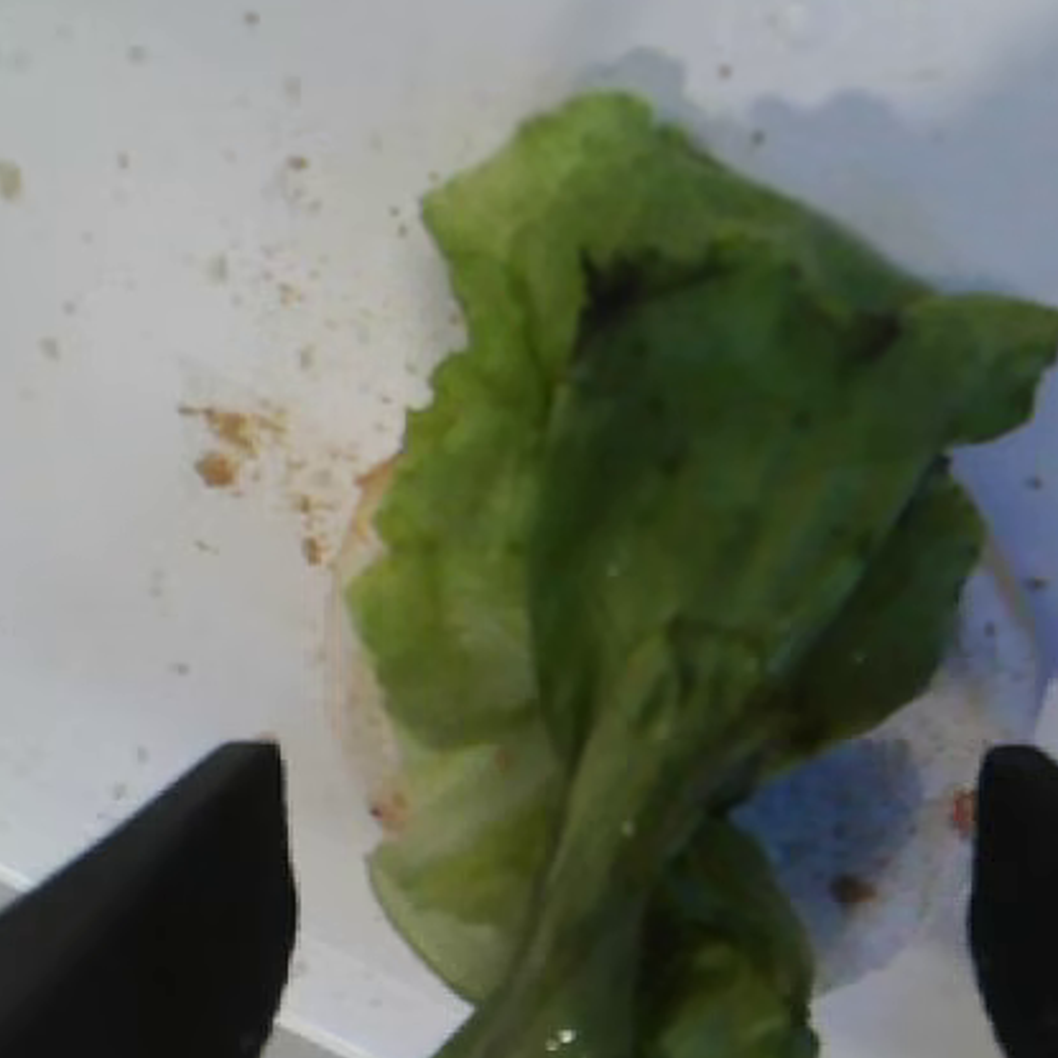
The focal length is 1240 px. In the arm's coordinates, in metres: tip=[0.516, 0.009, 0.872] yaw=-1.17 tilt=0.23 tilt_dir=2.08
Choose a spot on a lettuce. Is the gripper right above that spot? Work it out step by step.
Lettuce: pixel (679, 664)
Going straight down, the gripper lands at: (632, 841)
Error right in the image ≈ 0.005 m
Error up in the image ≈ 0.021 m
Image right, in the arm's axes = (cos(yaw), sin(yaw)) = (cos(-1.17), sin(-1.17)) = (0.390, -0.921)
Image up, in the arm's axes = (-sin(yaw), cos(yaw)) = (0.921, 0.390)
Move = error right * image right + error up * image up = 0.005 * (0.390, -0.921) + 0.021 * (0.921, 0.390) = (0.021, 0.004) m
Target = tip + move = (0.516, 0.009) + (0.021, 0.004) = (0.537, 0.013) m
Length of the move = sqrt(0.021^2 + 0.004^2) = 0.021 m
Lined up (within 0.02 m)? 0.021 >= 0.02, so no
